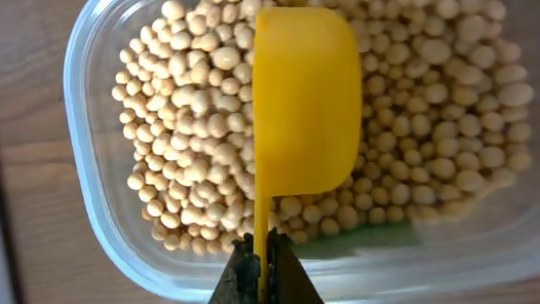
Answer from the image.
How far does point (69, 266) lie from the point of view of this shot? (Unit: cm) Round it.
22 cm.

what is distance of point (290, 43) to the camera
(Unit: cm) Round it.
9 cm.

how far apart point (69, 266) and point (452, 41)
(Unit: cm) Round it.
25 cm.

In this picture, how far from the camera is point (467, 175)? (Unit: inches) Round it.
4 in.

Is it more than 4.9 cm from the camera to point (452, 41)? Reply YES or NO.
YES.

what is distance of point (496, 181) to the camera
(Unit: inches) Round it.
4 in.

